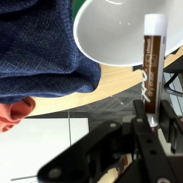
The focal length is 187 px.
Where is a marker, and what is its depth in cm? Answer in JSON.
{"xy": [152, 71], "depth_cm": 14.4}
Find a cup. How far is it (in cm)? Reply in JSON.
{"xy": [107, 38], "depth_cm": 23.6}
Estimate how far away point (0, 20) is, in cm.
21.3
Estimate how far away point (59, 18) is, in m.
0.229
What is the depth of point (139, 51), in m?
0.246
